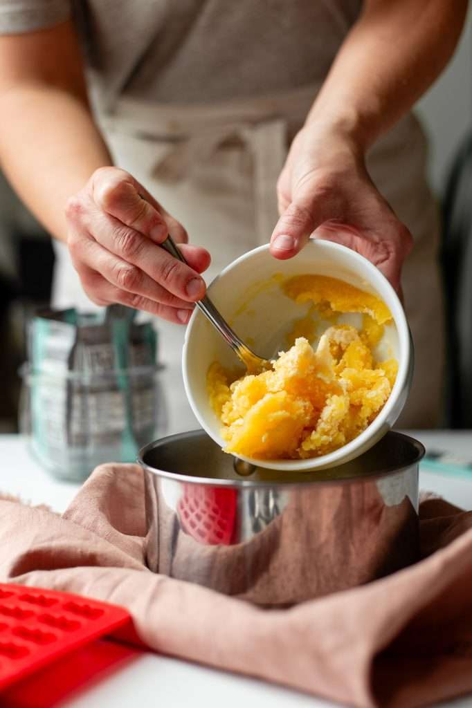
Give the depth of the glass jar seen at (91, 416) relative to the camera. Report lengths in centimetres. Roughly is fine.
99 cm

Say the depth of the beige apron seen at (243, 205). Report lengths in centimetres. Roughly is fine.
112 cm

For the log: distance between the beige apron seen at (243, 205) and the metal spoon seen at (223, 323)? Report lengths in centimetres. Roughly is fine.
34 cm

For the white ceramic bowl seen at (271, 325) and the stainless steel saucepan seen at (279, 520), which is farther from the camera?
the white ceramic bowl

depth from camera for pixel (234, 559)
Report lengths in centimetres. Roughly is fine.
71 cm

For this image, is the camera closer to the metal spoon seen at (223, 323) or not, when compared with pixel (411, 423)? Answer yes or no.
yes

